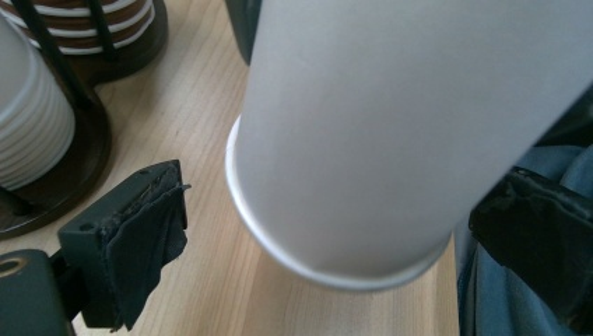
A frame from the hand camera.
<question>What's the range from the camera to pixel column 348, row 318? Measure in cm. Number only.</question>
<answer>17.8</answer>
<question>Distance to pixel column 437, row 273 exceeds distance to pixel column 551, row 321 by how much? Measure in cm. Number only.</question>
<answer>5.1</answer>
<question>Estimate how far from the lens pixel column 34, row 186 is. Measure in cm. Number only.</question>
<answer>15.1</answer>
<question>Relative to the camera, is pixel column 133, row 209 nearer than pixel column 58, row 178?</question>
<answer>Yes</answer>
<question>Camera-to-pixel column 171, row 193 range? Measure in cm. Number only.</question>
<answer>8.1</answer>
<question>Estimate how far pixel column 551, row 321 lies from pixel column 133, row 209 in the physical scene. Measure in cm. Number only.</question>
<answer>20.1</answer>
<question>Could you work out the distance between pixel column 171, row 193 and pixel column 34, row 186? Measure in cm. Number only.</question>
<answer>12.1</answer>
